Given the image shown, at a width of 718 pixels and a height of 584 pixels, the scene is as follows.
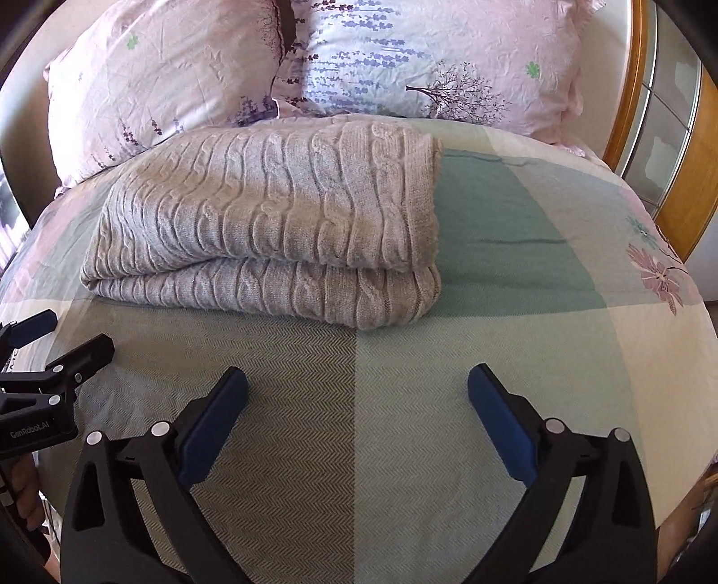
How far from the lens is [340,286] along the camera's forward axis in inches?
4.40

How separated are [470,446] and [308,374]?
0.241ft

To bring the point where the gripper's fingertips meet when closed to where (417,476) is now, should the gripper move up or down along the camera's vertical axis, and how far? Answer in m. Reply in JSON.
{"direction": "down", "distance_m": 0.031}

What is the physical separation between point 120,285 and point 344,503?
6.72 inches

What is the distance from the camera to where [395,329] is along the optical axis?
12.4cm

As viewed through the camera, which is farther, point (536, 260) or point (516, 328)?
point (536, 260)

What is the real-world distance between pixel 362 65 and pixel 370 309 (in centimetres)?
31.3

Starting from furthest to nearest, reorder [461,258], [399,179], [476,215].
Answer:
[476,215]
[461,258]
[399,179]

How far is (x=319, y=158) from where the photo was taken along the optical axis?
10.7cm

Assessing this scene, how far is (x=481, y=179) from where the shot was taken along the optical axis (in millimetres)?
219

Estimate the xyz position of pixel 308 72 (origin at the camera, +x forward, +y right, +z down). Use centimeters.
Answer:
(26.9, -6.4, -28.9)

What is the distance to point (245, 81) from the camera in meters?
0.249

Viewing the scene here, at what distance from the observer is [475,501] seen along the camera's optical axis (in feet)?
0.249

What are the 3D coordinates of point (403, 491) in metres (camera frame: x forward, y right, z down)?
(0.081, 0.017, 0.072)

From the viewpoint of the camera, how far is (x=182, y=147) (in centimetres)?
14.1

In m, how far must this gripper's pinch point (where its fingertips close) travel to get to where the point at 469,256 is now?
0.091

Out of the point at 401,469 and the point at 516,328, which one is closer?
the point at 401,469

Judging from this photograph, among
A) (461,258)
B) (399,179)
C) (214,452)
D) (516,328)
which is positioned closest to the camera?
(214,452)

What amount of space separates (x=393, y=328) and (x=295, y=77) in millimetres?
366

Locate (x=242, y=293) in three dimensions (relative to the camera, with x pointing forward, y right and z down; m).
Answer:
(0.115, -0.051, 0.000)

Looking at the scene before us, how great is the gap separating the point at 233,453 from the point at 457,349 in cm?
10.6

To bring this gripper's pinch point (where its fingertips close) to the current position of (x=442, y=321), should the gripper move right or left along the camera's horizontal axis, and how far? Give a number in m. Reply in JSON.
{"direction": "right", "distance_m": 0.039}

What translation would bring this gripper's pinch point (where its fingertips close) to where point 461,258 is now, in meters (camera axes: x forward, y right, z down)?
(0.024, 0.059, -0.058)

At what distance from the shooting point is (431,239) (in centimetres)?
10.0

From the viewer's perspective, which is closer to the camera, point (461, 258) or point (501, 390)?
point (501, 390)

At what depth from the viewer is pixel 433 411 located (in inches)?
3.95

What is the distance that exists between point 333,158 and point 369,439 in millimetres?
112
